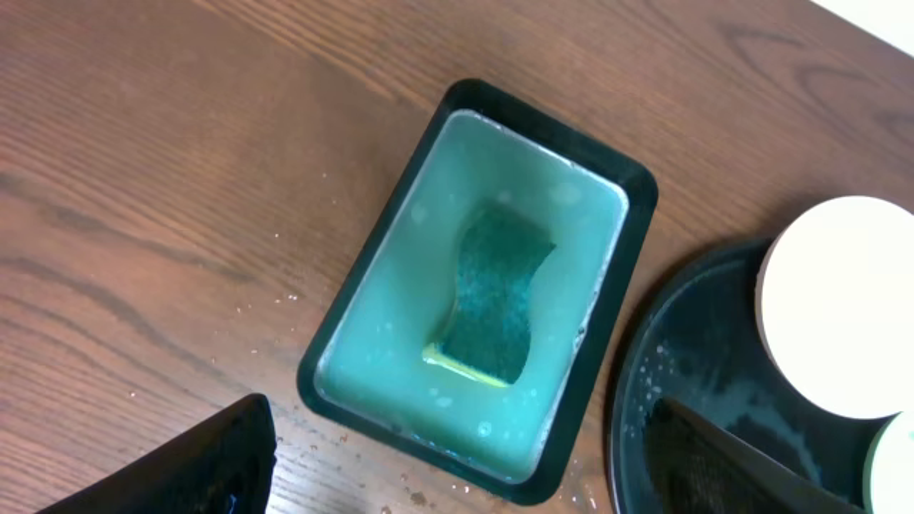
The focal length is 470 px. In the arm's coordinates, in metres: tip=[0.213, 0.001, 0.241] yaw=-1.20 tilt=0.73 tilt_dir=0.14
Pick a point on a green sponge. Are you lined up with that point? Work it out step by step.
Green sponge: pixel (480, 347)
Spot straight below the gripper: (386, 387)
Error right in the picture ≈ 0.062 m
Error up in the picture ≈ 0.028 m
Picture right, in the arm's axes = (cos(yaw), sin(yaw)) = (cos(-1.20), sin(-1.20)) = (0.362, -0.932)
Picture up, in the arm's axes = (-sin(yaw), cos(yaw)) = (0.932, 0.362)
Move = error right × picture right + error up × picture up = 0.062 × (0.362, -0.932) + 0.028 × (0.932, 0.362) = (0.049, -0.048) m
Goal = tip + move = (0.213, 0.001) + (0.049, -0.048) = (0.262, -0.047) m
Distance to move = √(0.049² + (-0.048)²) = 0.069 m
Lined up (within 0.02 m)? 0.069 ≥ 0.02, so no
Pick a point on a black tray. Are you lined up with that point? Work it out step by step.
Black tray: pixel (709, 369)
Spot straight below the gripper: (386, 387)
Error right in the picture ≈ 0.262 m
Error up in the picture ≈ 0.016 m
Picture right, in the arm's axes = (cos(yaw), sin(yaw)) = (cos(-1.20), sin(-1.20)) = (0.362, -0.932)
Picture up, in the arm's axes = (-sin(yaw), cos(yaw)) = (0.932, 0.362)
Move = error right × picture right + error up × picture up = 0.262 × (0.362, -0.932) + 0.016 × (0.932, 0.362) = (0.110, -0.238) m
Goal = tip + move = (0.213, 0.001) + (0.110, -0.238) = (0.323, -0.237) m
Distance to move = √(0.110² + (-0.238)²) = 0.262 m
Lined up (within 0.02 m)? 0.262 ≥ 0.02, so no
